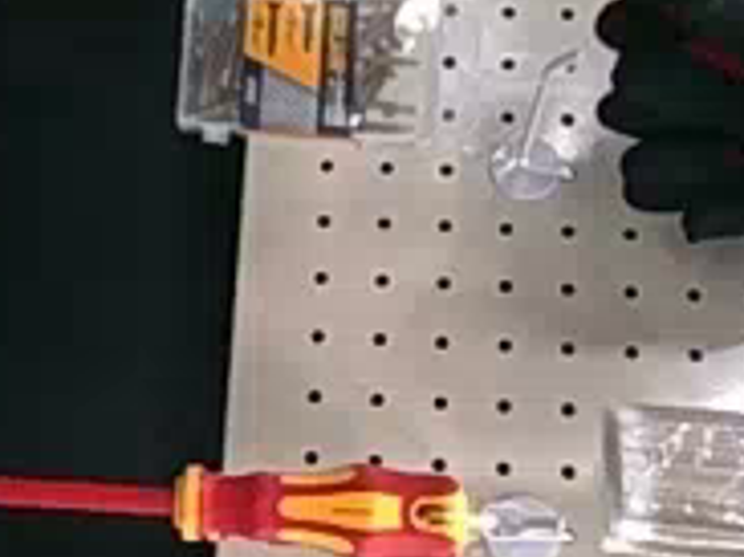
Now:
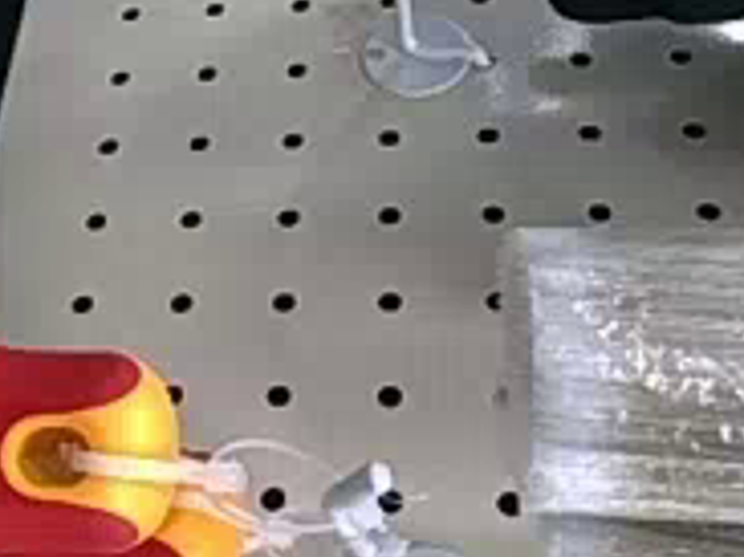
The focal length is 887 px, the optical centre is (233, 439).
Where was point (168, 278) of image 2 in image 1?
[371, 321]
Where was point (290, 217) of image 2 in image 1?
[444, 283]
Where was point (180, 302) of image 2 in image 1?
[379, 339]
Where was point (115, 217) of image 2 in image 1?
[334, 275]
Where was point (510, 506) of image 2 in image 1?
[568, 474]
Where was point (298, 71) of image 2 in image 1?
[447, 170]
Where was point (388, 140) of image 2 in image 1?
[505, 229]
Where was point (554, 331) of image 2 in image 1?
[630, 469]
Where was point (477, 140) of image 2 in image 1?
[561, 234]
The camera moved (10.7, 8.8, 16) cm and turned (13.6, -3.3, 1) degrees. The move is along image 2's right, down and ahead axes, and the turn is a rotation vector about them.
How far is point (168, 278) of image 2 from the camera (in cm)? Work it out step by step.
Match in image 1: (371, 321)
Lens distortion: small
Corrected for the turn = (371, 321) rotated by (-13.6, 3.3, -1) degrees = (423, 530)
Parallax in x = 423 − 168 = 255 px
Pixels from centre = 423 − 233 = 190 px
Depth = (focal length × move right − pixels from centre × move ahead) ÷ parallax = (887 × 10.7 − 190 × 16) ÷ 255 = (9490.9 − 3040) ÷ 255 = 6450.9 ÷ 255 = 25.3 cm
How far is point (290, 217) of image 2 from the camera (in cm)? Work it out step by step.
Match in image 1: (444, 283)
Lens distortion: small
Corrected for the turn = (444, 283) rotated by (-13.6, 3.3, -1) degrees = (495, 490)
Parallax in y = 490 − 217 = 273 px
Pixels from centre = 490 − 439 = 51 px
Depth = (focal length × move down − pixels from centre × move ahead) ÷ parallax = (887 × 8.8 − 51 × 16) ÷ 273 = (7805.6 − 816) ÷ 273 = 6989.6 ÷ 273 = 25.6 cm
